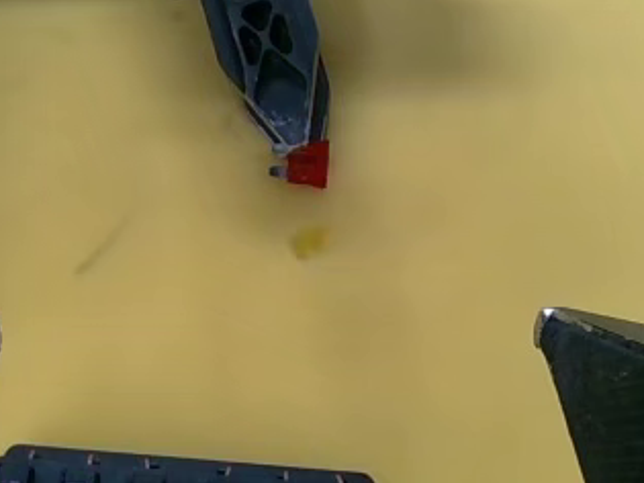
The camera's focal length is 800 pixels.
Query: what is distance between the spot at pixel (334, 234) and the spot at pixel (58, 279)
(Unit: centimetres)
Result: About 8.4 cm apart.
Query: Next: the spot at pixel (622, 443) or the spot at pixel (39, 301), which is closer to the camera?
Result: It looks like the spot at pixel (622, 443) is nearer.
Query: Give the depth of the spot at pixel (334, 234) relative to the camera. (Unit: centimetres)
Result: Looks like 24.6 cm.
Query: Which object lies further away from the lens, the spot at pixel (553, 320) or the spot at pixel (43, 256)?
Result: The farther one is the spot at pixel (43, 256).
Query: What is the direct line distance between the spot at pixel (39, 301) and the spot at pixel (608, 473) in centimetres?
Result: Just about 17.0 cm.
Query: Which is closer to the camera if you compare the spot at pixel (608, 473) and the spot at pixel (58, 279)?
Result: The spot at pixel (608, 473) is nearer.
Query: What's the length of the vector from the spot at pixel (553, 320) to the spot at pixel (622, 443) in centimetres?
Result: 2.1 cm or so.
